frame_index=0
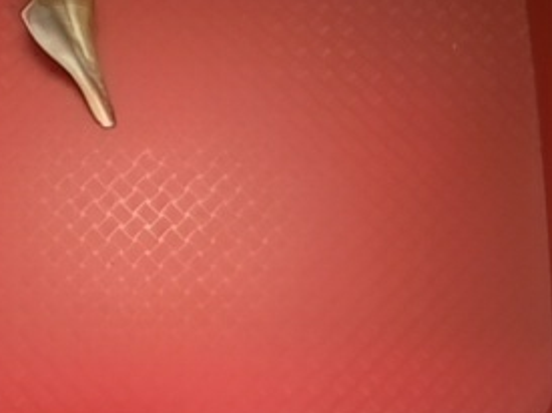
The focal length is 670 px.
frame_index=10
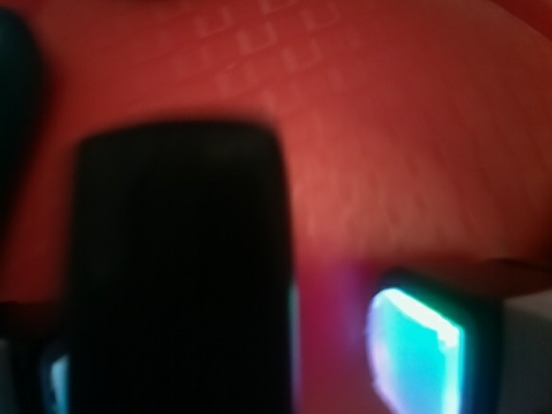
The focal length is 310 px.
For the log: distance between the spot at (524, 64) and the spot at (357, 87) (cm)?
About 4.4cm, straight-line.
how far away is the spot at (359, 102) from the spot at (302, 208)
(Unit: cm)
About 2.9cm apart.
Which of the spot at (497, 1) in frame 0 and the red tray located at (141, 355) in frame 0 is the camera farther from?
The spot at (497, 1) in frame 0 is the more distant one.
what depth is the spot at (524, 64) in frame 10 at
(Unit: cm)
7.4cm, roughly.
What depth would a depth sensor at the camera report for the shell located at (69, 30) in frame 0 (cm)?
The camera is 28.8cm from the shell located at (69, 30) in frame 0.
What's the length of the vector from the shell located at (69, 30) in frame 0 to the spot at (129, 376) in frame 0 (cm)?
Estimated: 15.2cm.
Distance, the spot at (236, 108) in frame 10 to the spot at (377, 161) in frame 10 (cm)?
~3.4cm
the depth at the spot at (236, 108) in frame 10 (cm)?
Roughly 7.0cm from the viewpoint.
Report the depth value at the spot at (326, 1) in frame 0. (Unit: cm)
33.9cm, roughly.
